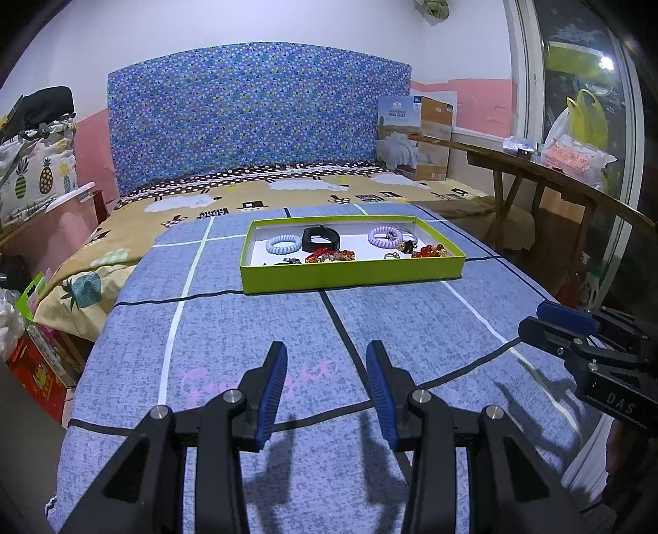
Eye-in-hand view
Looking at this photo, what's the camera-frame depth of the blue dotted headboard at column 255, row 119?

Its depth is about 1188 mm.

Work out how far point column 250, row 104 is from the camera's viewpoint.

The depth is 1125 mm.

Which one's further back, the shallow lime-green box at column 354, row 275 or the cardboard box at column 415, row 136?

The cardboard box is the farther one.

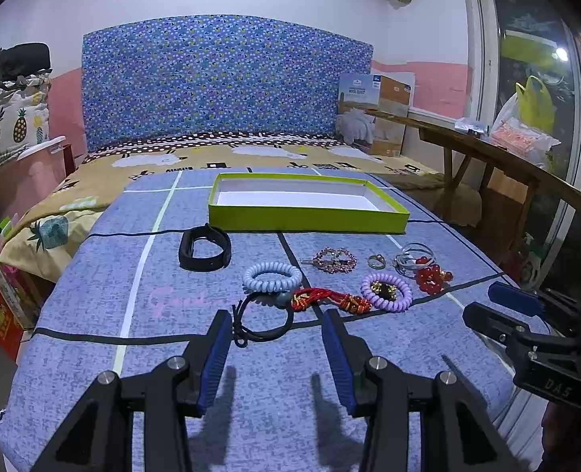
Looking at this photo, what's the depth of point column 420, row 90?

Its depth is about 1280 mm.

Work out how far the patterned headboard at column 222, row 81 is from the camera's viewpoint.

The depth is 1236 mm.

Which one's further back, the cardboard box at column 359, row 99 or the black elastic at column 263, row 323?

The cardboard box is the farther one.

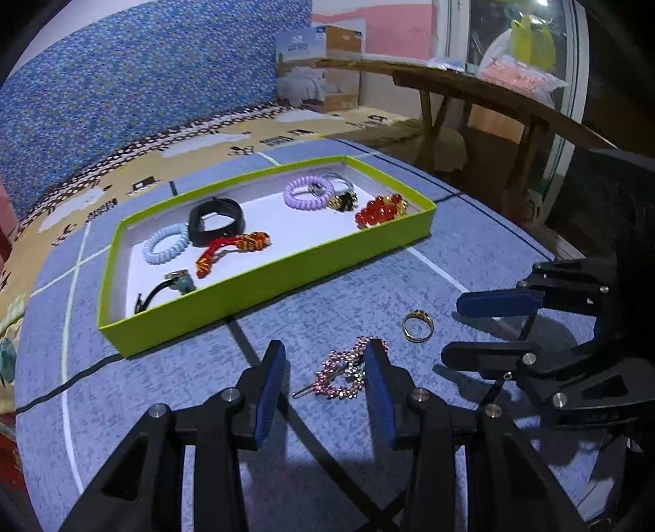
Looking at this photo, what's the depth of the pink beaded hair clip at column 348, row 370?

Its depth is about 128 mm.

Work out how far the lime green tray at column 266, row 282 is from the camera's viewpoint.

The depth is 154 mm.

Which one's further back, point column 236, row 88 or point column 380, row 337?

Point column 236, row 88 is the farther one.

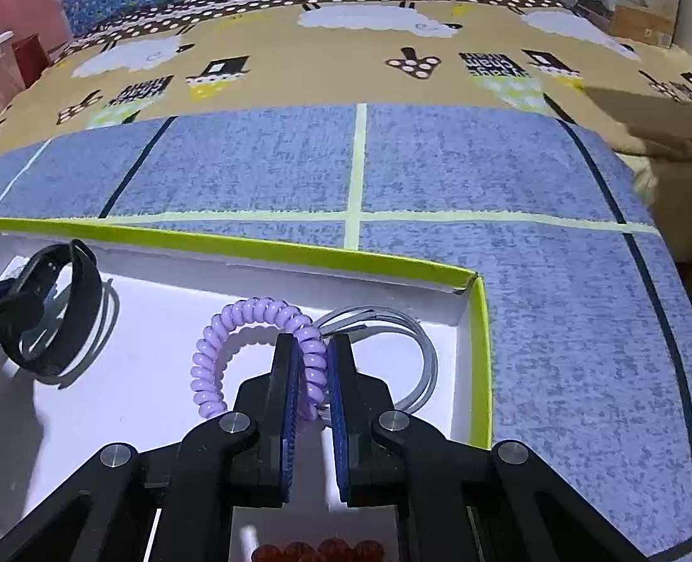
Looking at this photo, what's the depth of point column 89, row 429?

Its depth is about 123 mm.

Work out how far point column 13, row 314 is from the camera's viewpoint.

The depth is 121 mm.

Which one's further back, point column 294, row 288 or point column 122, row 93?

Point column 122, row 93 is the farther one.

